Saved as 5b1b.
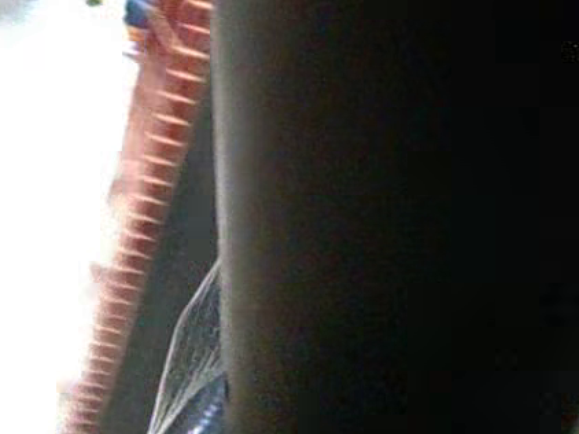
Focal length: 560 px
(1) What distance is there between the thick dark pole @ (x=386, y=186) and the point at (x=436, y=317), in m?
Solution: 0.017m
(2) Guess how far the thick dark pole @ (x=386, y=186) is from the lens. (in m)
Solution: 0.060m
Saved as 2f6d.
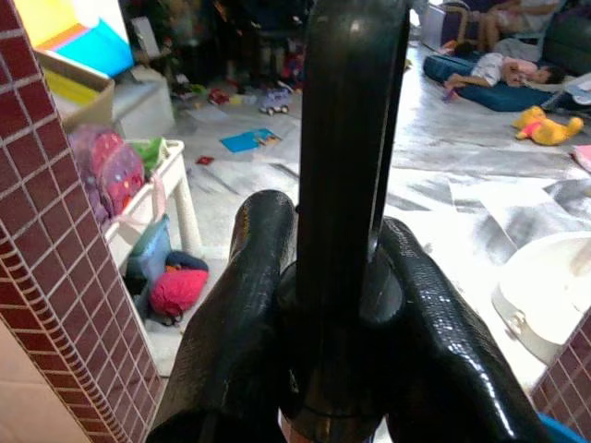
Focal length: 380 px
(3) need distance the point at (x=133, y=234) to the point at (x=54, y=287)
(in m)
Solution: 0.323m
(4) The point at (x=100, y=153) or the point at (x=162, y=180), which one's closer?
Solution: the point at (x=100, y=153)
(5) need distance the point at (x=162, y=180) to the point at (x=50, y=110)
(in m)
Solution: 0.456m
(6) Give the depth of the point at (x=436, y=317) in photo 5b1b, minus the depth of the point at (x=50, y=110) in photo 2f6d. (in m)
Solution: -0.405m
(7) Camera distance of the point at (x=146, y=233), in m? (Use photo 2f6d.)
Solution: 1.026m
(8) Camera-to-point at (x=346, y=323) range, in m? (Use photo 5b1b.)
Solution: 0.069m
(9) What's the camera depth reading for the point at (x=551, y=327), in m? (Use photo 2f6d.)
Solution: 0.887m
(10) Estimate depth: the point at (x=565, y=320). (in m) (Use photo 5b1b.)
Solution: 0.068m
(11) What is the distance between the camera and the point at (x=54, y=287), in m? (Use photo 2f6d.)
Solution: 0.486m
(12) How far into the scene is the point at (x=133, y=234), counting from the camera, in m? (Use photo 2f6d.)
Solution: 0.802m
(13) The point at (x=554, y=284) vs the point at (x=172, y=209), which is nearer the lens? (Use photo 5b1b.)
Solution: the point at (x=554, y=284)
